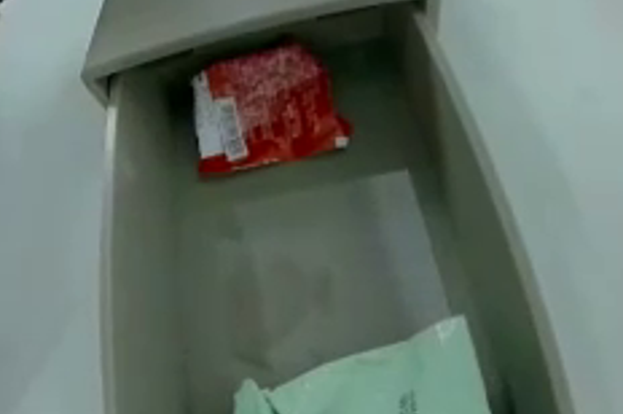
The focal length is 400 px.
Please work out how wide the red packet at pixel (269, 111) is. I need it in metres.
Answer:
0.057 m
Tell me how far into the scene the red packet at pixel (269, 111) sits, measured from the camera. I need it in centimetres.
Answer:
15.4 cm
